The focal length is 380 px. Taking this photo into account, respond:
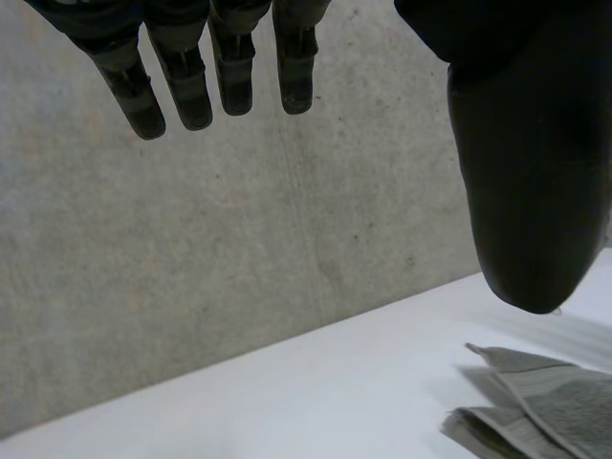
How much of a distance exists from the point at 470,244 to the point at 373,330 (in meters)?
0.34

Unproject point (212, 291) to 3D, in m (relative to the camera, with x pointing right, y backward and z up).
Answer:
(-0.164, -0.654, -0.102)

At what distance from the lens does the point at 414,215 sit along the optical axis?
787 mm

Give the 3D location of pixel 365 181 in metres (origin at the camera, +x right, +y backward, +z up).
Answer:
(0.116, -0.744, 0.102)

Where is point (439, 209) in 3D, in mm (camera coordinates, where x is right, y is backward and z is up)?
(285, -808, 49)

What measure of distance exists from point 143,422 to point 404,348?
397 mm

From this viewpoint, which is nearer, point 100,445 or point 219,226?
point 100,445

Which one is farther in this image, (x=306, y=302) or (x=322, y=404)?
(x=306, y=302)

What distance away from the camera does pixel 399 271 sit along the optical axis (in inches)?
30.80

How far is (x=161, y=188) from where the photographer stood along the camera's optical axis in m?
0.61

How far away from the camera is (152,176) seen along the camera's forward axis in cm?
60.9

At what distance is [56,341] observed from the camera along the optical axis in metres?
0.58

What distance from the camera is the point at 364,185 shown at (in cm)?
74.3

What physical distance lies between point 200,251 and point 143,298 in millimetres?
118

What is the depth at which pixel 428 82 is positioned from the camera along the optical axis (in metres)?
0.78

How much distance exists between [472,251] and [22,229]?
2.796 feet

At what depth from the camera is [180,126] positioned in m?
0.62

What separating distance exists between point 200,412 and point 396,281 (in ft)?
1.47

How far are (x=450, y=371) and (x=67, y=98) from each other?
2.248 ft

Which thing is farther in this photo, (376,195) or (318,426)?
(376,195)

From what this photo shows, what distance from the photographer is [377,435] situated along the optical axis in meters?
0.43
